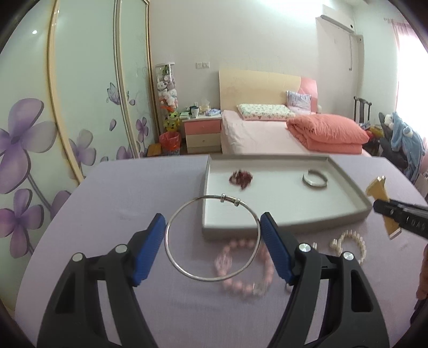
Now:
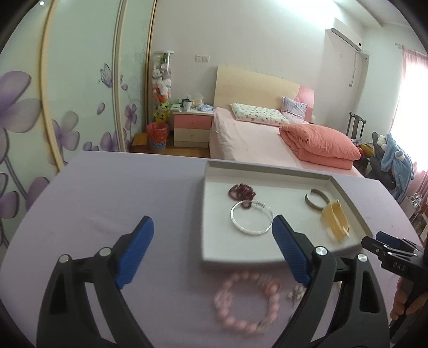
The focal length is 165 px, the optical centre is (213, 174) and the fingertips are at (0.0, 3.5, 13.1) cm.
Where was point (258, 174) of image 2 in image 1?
[257, 162]
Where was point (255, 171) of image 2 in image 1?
[253, 159]
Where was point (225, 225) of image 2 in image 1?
[226, 204]
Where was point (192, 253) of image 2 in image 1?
[197, 229]
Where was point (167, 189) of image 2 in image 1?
[176, 182]
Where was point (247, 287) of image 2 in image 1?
[244, 252]
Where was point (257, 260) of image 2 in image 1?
[253, 225]
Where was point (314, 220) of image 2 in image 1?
[311, 196]
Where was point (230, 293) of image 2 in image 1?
[228, 257]
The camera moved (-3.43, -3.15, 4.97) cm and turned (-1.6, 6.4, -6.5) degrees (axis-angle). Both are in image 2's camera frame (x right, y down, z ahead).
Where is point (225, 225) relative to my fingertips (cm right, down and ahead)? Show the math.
Same point in image 1: (226, 204)
Lens distortion: small
Corrected for the turn = (226, 204) rotated by (1.6, -6.4, 6.5) degrees = (204, 199)
Disparity in y = 199 - 225 = -26 px
Pixels from centre = 199 - 174 = 25 px
Depth = (focal length · move down - pixels from centre · move ahead) / disparity = (165 · (-3.15) - 25 · 4.97) / (-26) = (-519.75 - 124.25) / (-26) = -644 / (-26) = 24.8 cm
Right of the camera ≈ 1.9 cm
Down from the camera ≈ 7.9 cm
Offset = (right, down, depth) - fingertips = (1.9, 7.9, 24.8) - (0.0, 3.5, 13.1) = (1.9, 4.4, 11.7) cm
Would the fingertips close on that exact spot? no
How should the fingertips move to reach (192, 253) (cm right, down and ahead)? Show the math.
Same point in image 1: (197, 229)
Lens distortion: too large to triangulate
Depth by eye ≈ 19.9 cm
Right of the camera ≈ -2.8 cm
Down from the camera ≈ 10.5 cm
Offset = (right, down, depth) - fingertips = (-2.8, 10.5, 19.9) - (0.0, 3.5, 13.1) = (-2.8, 7.0, 6.8) cm
Would the fingertips close on that exact spot? no
